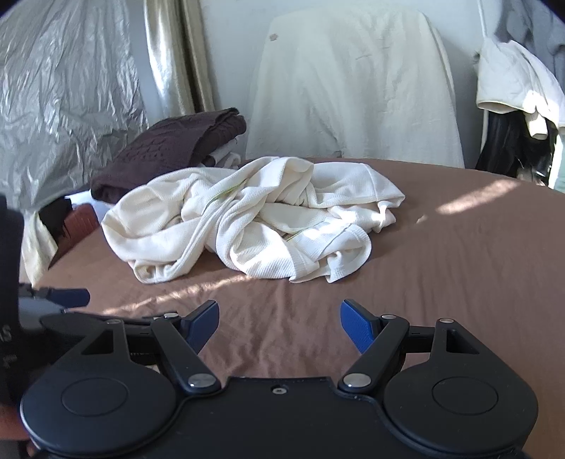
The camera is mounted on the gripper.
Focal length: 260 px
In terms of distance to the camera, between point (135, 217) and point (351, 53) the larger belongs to point (351, 53).
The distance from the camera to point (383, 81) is 73.4 cm.
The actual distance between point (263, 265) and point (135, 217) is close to 26.4 cm.
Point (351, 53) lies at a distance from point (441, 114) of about 37.8 cm.
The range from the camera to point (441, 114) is 71.2 cm.
